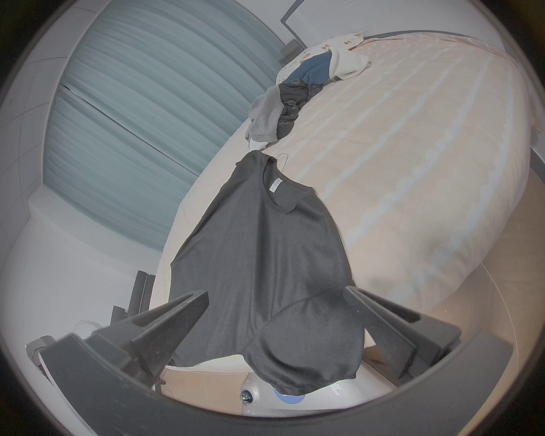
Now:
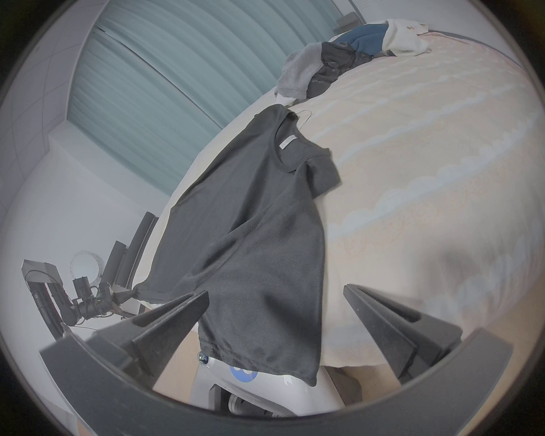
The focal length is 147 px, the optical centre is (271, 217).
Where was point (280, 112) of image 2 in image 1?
[259, 158]
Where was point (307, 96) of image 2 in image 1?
[278, 138]
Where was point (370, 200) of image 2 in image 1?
[355, 221]
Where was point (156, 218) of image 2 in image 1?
[150, 276]
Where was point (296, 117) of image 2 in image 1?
[275, 160]
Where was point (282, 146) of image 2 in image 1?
[272, 190]
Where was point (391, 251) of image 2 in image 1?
[379, 250]
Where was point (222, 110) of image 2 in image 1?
[194, 158]
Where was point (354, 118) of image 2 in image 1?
[325, 155]
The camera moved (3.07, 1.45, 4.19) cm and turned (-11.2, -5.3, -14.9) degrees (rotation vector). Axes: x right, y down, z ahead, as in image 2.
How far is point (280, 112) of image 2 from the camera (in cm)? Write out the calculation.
In image 1: (259, 158)
Lens distortion: too large to triangulate
Estimated depth ≈ 29.9 cm
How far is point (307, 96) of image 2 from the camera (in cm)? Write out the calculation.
In image 1: (278, 138)
Lens distortion: too large to triangulate
Estimated depth ≈ 30.2 cm
